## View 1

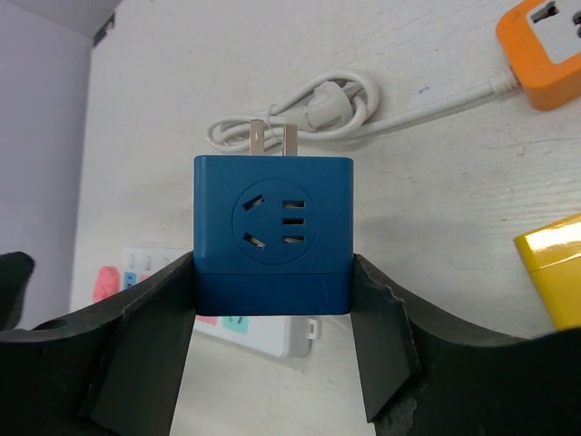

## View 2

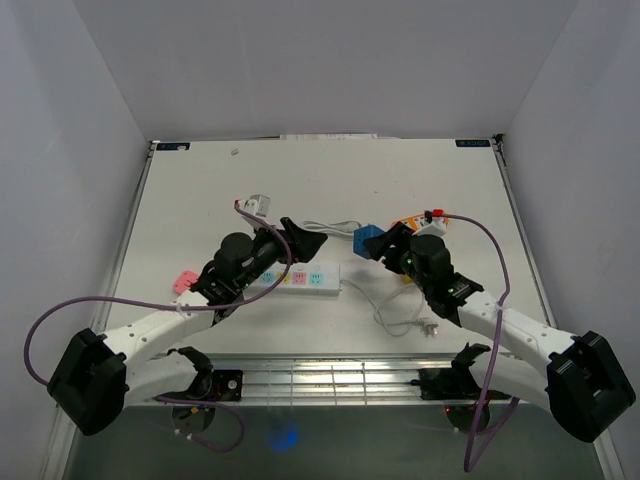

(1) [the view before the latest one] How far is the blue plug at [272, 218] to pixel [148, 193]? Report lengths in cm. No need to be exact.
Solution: Close to 42 centimetres.
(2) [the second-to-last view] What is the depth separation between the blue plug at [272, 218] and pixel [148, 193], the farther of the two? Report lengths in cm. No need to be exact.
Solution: 37 centimetres farther.
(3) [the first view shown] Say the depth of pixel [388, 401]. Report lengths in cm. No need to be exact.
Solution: It's 9 centimetres away.
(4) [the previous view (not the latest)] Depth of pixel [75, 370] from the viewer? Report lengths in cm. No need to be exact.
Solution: Estimated at 6 centimetres.
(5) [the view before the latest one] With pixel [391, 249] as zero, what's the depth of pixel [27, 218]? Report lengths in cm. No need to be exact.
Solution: 43 centimetres behind.
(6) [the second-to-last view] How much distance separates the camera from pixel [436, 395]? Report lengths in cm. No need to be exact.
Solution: Somewhere near 6 centimetres.
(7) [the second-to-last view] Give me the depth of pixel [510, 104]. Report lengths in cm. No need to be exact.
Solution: I'd estimate 21 centimetres.
